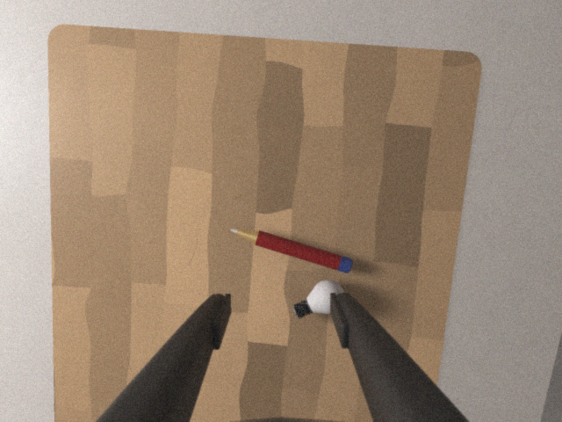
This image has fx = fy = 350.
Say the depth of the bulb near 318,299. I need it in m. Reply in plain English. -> About 0.252 metres.
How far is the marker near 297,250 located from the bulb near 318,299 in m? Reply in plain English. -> I'd say 0.038 metres.
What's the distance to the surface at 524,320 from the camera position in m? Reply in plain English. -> That's 0.273 metres.
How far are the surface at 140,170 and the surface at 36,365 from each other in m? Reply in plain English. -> I'd say 0.183 metres.
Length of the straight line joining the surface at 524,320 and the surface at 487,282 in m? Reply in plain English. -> About 0.043 metres apart.
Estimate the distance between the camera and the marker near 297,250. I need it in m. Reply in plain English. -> About 0.257 metres.
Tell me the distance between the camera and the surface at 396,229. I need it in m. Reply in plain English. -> The camera is 0.265 metres from the surface at 396,229.
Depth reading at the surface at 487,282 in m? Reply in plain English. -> Maybe 0.270 metres.
